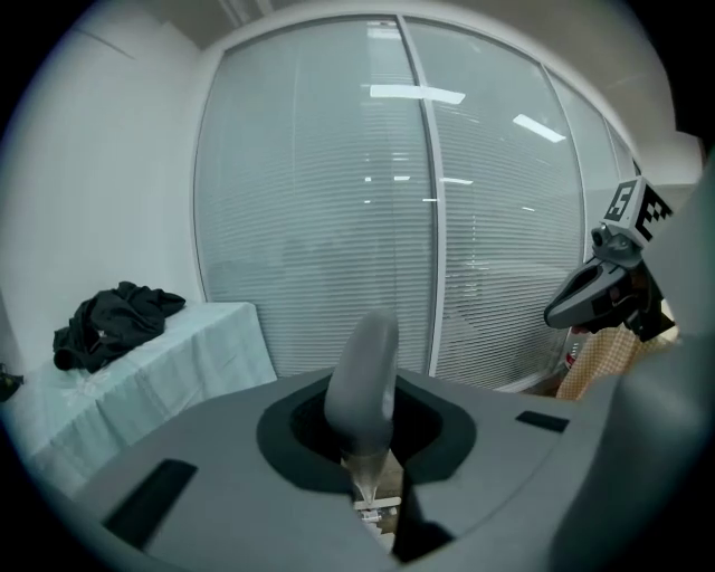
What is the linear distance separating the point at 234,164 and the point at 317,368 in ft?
3.324

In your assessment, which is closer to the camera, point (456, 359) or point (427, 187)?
point (427, 187)

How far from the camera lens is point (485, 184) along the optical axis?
54.4 cm

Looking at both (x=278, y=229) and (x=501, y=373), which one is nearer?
(x=278, y=229)

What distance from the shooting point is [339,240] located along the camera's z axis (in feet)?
2.048

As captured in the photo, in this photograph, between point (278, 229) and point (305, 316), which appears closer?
point (278, 229)

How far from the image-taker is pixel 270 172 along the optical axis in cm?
56.1

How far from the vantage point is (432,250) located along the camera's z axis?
24.22 inches

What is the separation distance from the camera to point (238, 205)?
23.15 inches

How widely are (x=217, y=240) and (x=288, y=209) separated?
38.1cm

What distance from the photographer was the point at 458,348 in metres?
0.715

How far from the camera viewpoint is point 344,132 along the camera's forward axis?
52.4cm

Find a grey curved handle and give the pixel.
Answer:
[361, 374]

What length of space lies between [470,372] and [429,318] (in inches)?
17.95

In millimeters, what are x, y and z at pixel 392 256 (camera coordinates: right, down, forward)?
(127, -106, 634)

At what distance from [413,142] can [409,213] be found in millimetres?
297

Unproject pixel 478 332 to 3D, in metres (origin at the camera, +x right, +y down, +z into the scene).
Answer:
(0.572, 0.232, 0.696)

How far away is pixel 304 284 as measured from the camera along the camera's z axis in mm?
662
